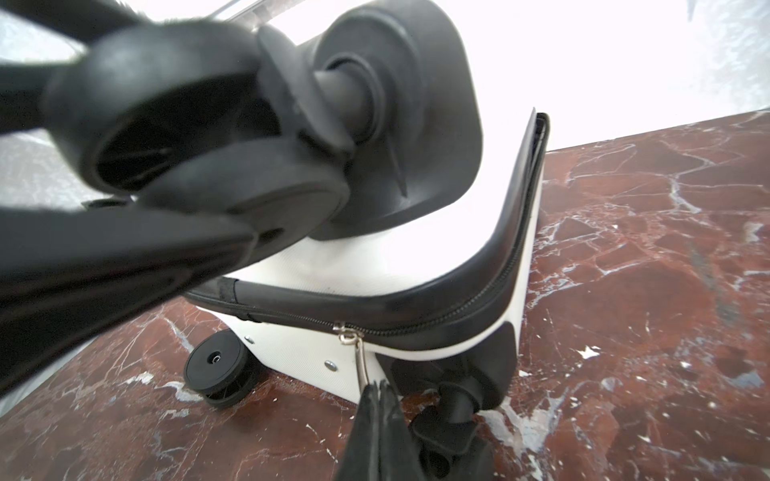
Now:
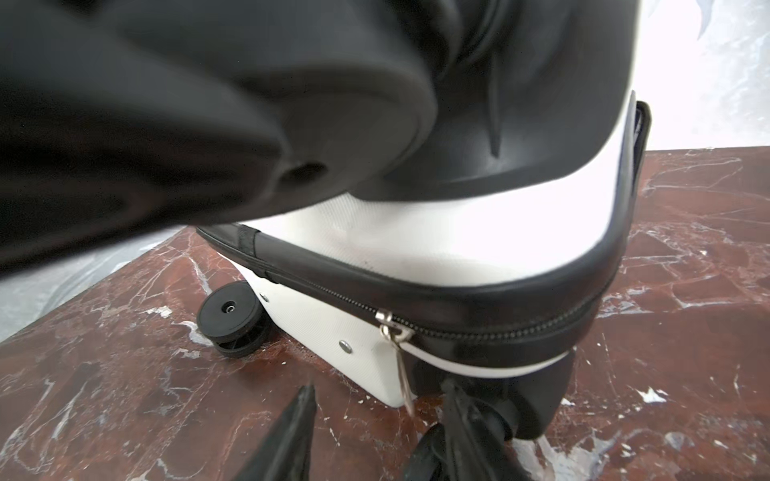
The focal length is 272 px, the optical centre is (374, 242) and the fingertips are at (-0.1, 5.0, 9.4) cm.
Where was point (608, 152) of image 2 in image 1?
[482, 179]
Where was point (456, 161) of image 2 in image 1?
[379, 203]
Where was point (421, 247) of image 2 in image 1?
[366, 268]
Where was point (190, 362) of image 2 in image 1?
[180, 422]
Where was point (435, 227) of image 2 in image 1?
[374, 252]
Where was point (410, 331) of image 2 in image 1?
[360, 333]
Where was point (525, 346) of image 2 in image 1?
[461, 324]
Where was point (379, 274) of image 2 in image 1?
[339, 295]
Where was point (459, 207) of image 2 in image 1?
[389, 234]
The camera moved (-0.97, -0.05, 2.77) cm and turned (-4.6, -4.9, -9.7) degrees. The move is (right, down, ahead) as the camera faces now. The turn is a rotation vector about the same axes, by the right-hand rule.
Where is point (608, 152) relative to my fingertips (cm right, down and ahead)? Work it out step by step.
Match in image 1: (482, 179)
Lens distortion: small
With the camera's turn undone = (482, 179) rotated by (4.6, 4.9, 9.7) degrees = (524, 175)
Parallax in x = 524 - 608 = -84 px
Pixels from centre = 524 - 374 = 150 px
Depth = (focal length * move right - pixels from centre * move ahead) / parallax = (272 * (-0.97) - 150 * 2.77) / (-84) = (-263.84 - 415.5) / (-84) = -679.34 / (-84) = 8.1 cm
Right of the camera ≈ 7.0 cm
Down from the camera ≈ -2.5 cm
From the fingertips = (right, down, depth) - fingertips = (7.0, -2.5, 8.1) - (-0.1, 5.0, 9.4) = (7.1, -7.5, -1.3) cm
Is that point where the fingertips would close? no
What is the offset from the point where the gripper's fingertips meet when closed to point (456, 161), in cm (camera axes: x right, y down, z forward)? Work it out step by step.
Match in image 1: (379, 203)
Lens distortion: small
With the camera's turn undone = (379, 203) rotated by (4.6, 4.9, 9.7) degrees = (411, 184)
Parallax in x = 411 - 456 = -45 px
Pixels from centre = 411 - 374 = 37 px
Depth = (focal length * move right - pixels from centre * move ahead) / parallax = (272 * (-0.97) - 37 * 2.77) / (-45) = (-263.84 - 102.49) / (-45) = -366.33 / (-45) = 8.1 cm
Right of the camera = (x - centre x) * depth / focal length = (456 - 374) * 8.1 / 272 = 2.4 cm
Down from the camera = (y - centre y) * depth / focal length = (161 - 242) * 8.1 / 272 = -2.4 cm
From the fingertips = (right, down, depth) - fingertips = (2.4, -2.4, 8.1) - (-0.1, 5.0, 9.4) = (2.5, -7.4, -1.3) cm
Is that point where the fingertips would close? no
